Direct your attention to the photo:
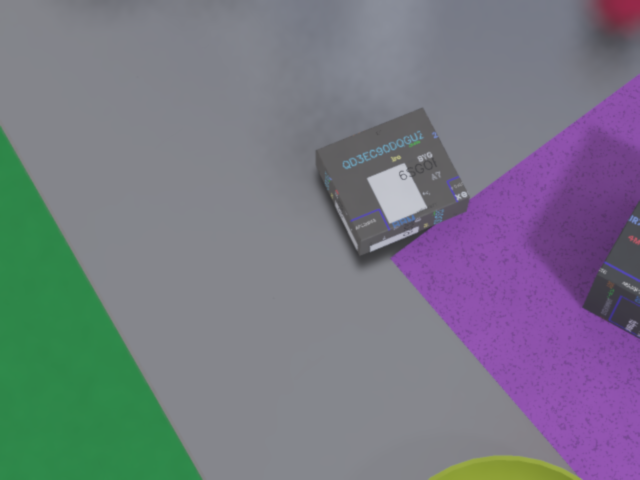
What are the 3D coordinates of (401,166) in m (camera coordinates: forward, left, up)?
(1.109, -0.056, 0.051)

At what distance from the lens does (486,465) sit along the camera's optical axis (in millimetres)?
1017

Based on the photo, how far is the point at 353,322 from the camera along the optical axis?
1.095m

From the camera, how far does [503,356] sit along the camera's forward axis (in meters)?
1.085

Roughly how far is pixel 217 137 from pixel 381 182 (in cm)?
12.8

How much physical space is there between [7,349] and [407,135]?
0.853m

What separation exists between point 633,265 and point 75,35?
0.439 metres

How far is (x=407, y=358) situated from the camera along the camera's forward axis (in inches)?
42.71

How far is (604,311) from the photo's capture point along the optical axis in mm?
1082

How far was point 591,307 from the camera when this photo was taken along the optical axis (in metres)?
1.088

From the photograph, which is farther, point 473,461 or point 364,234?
point 364,234

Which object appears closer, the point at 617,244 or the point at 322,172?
the point at 617,244

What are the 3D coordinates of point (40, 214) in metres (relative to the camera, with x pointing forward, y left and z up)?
(1.899, 0.330, 0.030)

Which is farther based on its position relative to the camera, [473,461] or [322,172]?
[322,172]

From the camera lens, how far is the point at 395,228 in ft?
3.589

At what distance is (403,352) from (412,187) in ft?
0.372

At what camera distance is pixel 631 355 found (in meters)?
1.085
